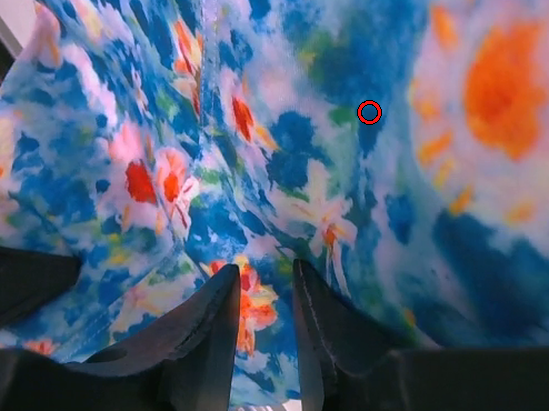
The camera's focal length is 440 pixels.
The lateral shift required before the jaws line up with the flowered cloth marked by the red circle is 0.023m to the right.
